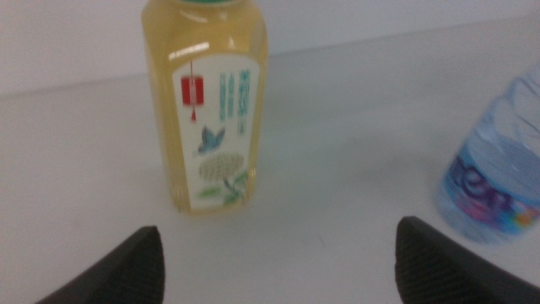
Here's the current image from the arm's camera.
**Question:** Tell me the along-axis distance from the gripper's tips to the yellow tea bottle at [207, 100]. In cm, please.
**Answer:** About 9.3 cm

**Question:** My fingers vs the yellow tea bottle at [207, 100]: how far apart, left to right? In cm, please.
**Answer:** Left: 3.6 cm

